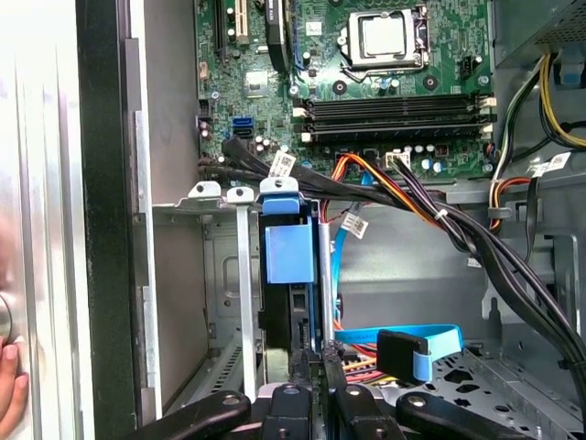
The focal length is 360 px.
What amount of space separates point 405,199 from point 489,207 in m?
0.09

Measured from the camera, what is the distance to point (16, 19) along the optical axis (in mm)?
334

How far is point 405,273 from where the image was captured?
1.050ft

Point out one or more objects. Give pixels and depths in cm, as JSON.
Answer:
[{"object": "disk", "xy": [290, 254], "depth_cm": 16.5}]

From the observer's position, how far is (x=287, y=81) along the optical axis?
30.6 cm

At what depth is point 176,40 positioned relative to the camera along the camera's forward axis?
0.872ft

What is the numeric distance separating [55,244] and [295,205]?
0.28 meters

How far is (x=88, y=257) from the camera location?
0.15 m

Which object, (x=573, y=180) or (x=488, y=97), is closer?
(x=573, y=180)

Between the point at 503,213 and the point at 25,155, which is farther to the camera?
the point at 25,155

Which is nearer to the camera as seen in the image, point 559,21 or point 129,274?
point 129,274

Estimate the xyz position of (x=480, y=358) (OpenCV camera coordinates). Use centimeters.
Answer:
(15.6, 11.2, 29.9)

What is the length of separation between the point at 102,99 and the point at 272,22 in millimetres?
135

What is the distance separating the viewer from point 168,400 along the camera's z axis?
0.21 m

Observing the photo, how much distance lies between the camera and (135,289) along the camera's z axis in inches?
6.08

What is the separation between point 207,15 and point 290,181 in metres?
0.23

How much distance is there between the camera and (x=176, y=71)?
262 mm

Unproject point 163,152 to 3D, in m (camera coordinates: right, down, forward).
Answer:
(-0.084, -0.046, 0.233)
